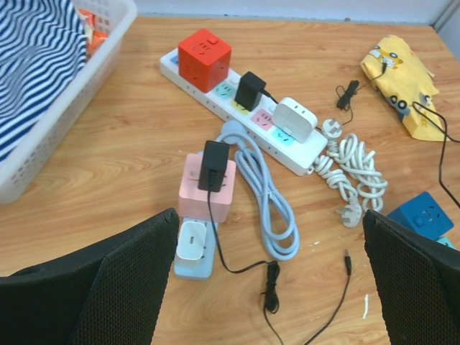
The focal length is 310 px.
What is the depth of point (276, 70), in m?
0.605
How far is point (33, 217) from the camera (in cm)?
37.0
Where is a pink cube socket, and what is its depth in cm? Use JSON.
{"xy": [193, 210], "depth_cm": 36.7}
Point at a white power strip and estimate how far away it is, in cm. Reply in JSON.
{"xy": [295, 154], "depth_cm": 48.0}
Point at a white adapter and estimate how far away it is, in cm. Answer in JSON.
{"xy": [295, 118], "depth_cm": 45.8}
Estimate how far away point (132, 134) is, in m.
0.458
